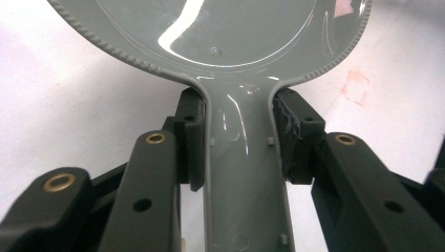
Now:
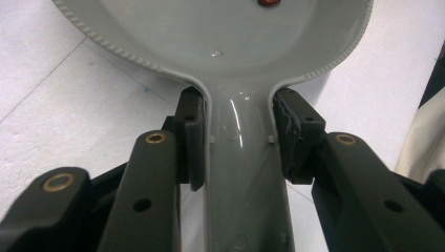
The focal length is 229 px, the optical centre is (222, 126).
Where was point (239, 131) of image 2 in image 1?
moved
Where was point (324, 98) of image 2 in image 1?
hidden
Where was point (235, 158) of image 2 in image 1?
moved
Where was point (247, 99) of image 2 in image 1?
moved
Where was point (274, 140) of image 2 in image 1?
moved
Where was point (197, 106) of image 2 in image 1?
on the gripper
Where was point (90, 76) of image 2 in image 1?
hidden
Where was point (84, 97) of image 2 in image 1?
hidden
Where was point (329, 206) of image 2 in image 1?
on the gripper
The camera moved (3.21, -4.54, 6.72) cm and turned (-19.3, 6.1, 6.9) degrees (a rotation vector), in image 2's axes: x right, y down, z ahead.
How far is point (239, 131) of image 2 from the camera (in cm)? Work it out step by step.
Match in image 1: it moved, so can't triangulate
Depth ≈ 9.6 cm
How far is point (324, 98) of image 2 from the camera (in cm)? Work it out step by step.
Match in image 1: hidden, so can't triangulate
Depth ≈ 14.7 cm
